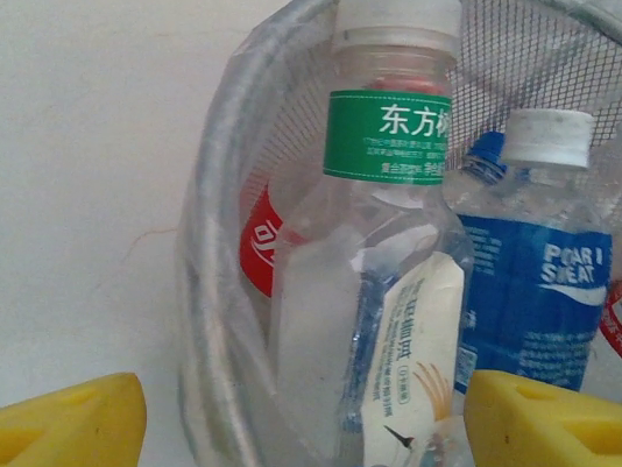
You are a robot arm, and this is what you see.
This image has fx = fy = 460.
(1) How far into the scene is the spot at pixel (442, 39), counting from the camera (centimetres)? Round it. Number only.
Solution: 14
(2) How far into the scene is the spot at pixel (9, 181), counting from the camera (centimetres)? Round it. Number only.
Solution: 35
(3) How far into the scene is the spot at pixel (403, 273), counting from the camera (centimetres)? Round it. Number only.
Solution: 15
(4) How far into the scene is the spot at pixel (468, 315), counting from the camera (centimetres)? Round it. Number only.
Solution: 18
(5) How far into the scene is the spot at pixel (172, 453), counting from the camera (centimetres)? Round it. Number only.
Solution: 32
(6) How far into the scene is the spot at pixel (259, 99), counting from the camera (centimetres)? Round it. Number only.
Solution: 13
